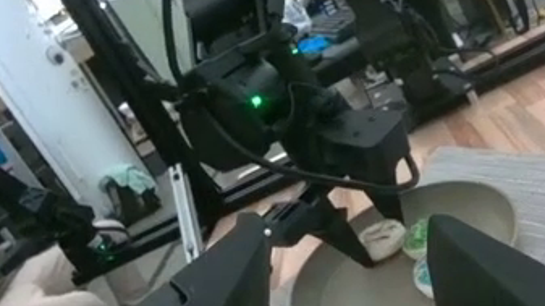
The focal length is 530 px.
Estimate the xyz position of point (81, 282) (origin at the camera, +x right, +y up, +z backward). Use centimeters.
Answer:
(-31.7, -21.6, -89.7)

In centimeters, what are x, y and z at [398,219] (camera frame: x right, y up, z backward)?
(11.7, -6.1, -48.2)

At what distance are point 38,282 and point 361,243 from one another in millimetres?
1594

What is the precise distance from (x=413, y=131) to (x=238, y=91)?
0.420 meters

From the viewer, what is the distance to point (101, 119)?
12.203 ft

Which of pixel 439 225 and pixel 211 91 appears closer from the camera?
pixel 439 225

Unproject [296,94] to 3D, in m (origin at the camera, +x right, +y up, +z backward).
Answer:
(0.019, 0.045, -0.403)

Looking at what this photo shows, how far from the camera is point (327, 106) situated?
417 mm

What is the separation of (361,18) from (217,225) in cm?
37.0

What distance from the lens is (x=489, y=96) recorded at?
0.685 m

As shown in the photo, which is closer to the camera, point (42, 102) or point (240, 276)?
point (240, 276)

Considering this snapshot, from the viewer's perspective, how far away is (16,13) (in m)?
3.525

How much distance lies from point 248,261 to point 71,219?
2.807 feet

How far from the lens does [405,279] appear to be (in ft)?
1.388

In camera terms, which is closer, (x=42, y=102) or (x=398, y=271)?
(x=398, y=271)

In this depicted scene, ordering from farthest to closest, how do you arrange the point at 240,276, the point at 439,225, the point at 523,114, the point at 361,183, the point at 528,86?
the point at 528,86
the point at 523,114
the point at 361,183
the point at 439,225
the point at 240,276

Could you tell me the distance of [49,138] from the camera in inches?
141.47

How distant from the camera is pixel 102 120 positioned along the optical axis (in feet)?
12.194

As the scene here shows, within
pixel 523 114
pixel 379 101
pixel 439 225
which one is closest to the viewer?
pixel 439 225

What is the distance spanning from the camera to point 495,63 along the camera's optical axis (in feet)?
2.385

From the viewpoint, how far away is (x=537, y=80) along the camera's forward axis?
2.132ft

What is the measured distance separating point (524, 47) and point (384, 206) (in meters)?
0.402
